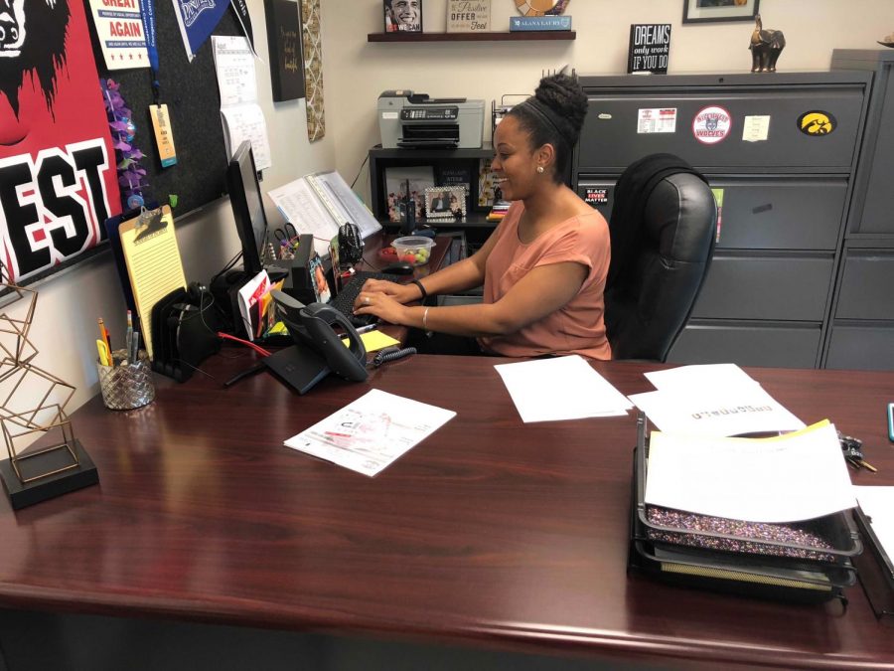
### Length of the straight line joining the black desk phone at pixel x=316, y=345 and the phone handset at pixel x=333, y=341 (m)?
0.06 m

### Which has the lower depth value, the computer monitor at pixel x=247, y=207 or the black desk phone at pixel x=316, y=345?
the black desk phone

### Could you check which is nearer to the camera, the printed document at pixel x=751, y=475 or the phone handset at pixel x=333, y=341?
the printed document

